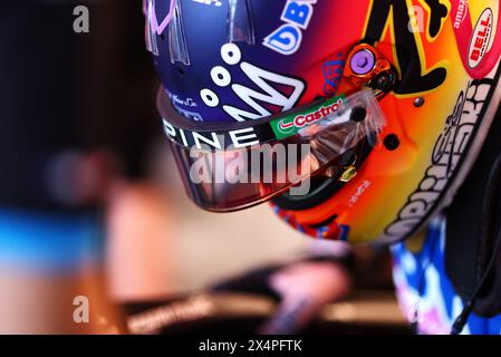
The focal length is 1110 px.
What is the depth value of the red and white logo at 481,39, in inches?
38.9

What depth does the camera see the helmet sponsor decal at 444,158 at, in inches?
40.6

how about the 'castrol' logo at 310,117, is it farther than 30in from the camera
Reply YES or NO.
YES

Distance from camera: which is greater, the sponsor sticker at 305,117 or the spot at pixel 418,275?
spot at pixel 418,275

What's the distance between the red and white logo at 481,39 and the helmet sponsor decal at 444,158, in inches?
4.6

Report the depth value at the spot at pixel 481,84. In inches, please.
39.6

